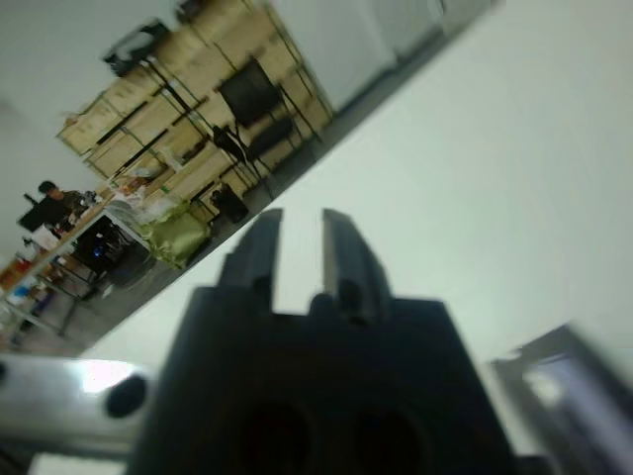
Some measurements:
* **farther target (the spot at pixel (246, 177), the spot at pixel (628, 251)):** The spot at pixel (246, 177)
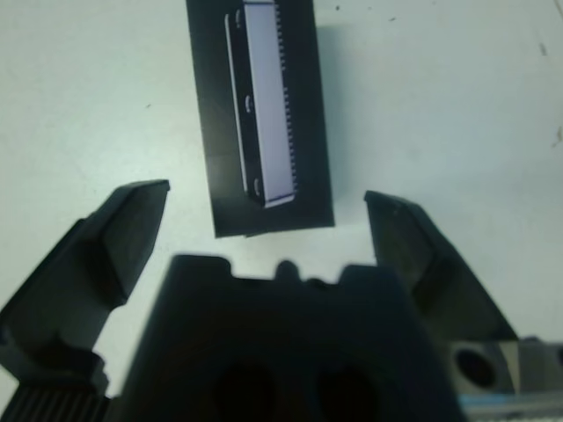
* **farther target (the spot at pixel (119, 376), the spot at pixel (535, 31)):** The spot at pixel (119, 376)
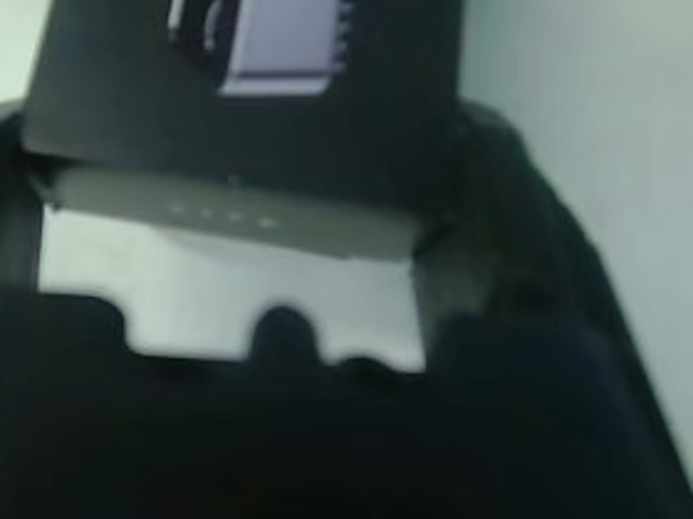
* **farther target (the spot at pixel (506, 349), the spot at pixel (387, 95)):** The spot at pixel (387, 95)
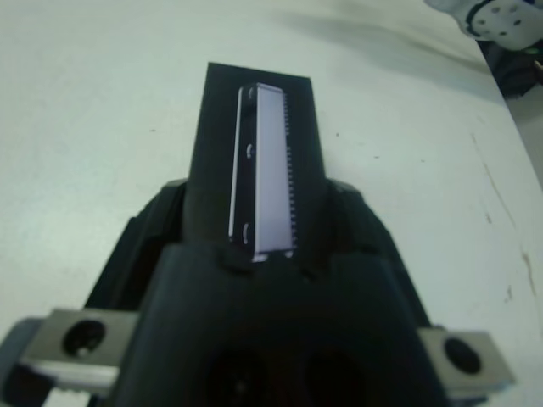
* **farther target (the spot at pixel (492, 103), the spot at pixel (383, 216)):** The spot at pixel (492, 103)
